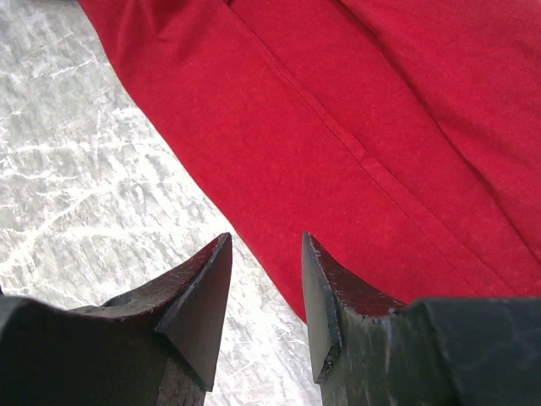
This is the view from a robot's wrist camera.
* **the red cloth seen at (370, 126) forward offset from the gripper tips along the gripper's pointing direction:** 11.6 cm
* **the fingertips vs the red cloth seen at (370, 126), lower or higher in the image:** lower
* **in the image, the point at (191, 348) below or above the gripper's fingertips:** below
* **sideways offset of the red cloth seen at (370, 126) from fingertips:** right by 7.2 cm
